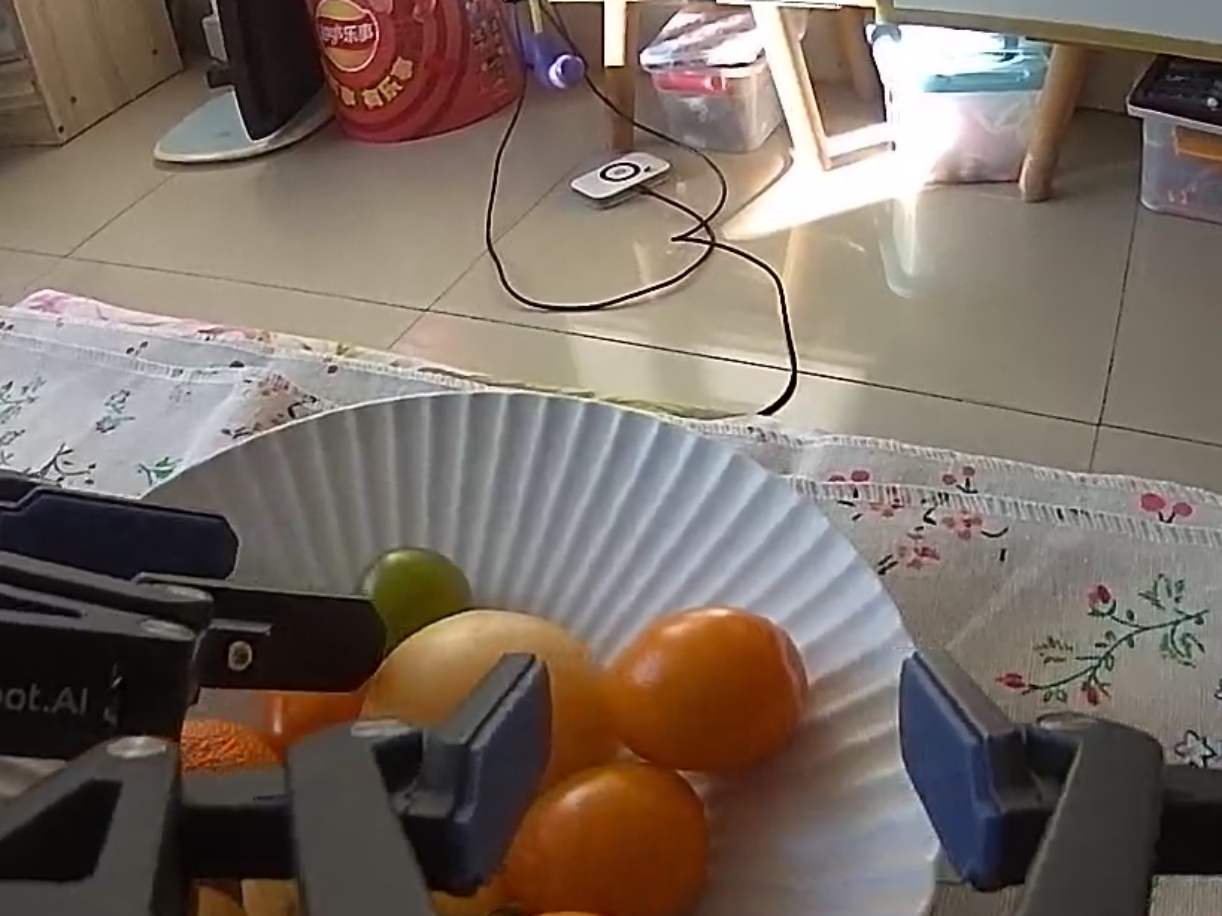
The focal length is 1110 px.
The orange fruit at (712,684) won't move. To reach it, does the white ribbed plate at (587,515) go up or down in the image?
down

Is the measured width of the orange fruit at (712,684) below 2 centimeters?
Nope.

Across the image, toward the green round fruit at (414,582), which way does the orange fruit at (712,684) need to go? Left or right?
left

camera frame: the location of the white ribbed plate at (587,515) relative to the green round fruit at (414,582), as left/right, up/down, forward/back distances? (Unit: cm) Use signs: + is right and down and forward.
[3.5, -1.3, 2.5]

